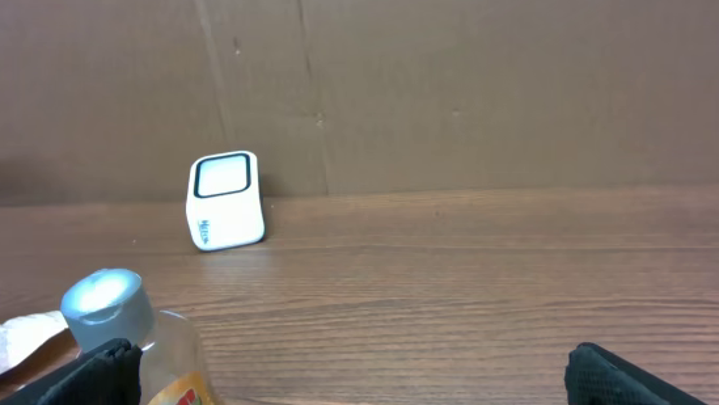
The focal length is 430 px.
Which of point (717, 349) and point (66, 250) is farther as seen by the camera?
point (66, 250)

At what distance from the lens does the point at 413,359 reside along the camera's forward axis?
1.102ft

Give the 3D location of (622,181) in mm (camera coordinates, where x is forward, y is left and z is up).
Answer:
(568, -357, 28)

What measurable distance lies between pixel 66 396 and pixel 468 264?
41.3 cm

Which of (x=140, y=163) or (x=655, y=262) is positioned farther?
(x=140, y=163)

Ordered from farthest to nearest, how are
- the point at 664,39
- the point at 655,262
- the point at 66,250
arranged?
1. the point at 66,250
2. the point at 664,39
3. the point at 655,262

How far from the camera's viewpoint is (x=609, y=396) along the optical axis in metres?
0.078

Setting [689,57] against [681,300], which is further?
[689,57]

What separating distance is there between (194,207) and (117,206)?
0.290 m

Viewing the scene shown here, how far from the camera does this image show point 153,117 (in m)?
0.657

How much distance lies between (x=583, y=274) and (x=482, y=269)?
9.6 centimetres

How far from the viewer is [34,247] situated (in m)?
0.606

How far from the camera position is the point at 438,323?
37.1 centimetres

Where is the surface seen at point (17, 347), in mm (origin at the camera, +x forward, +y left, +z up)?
(357, 288, -123)

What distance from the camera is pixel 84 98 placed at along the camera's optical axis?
668mm

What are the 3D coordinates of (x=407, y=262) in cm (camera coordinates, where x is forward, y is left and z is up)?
(46.4, -5.3, -6.6)

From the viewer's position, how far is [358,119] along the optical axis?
59.9cm

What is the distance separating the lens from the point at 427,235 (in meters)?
0.514

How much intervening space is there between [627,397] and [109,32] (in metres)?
0.730

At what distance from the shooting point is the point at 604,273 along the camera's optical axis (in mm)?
406

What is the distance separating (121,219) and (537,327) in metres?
0.610

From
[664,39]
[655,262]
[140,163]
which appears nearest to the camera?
[655,262]

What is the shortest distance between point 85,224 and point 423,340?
0.575 metres
